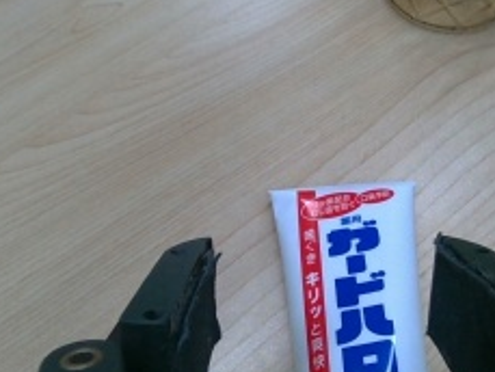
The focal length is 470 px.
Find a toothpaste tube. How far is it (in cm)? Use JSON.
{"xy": [346, 223], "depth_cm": 18.2}
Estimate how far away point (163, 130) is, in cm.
22.7
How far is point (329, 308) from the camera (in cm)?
17.1
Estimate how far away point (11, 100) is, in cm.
23.8
